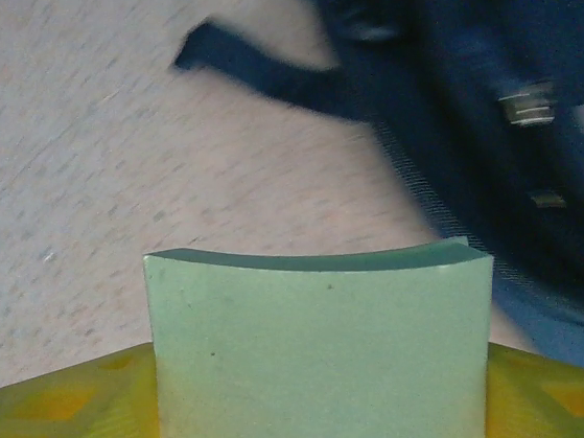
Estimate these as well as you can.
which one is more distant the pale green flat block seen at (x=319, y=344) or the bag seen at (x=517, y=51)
the bag

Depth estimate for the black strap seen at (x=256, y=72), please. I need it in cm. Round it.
22 centimetres

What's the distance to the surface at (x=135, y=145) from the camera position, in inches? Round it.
9 inches

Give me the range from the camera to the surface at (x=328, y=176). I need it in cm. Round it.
22 centimetres

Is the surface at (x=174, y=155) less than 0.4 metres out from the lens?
yes

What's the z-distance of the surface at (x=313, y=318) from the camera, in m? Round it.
0.07 metres

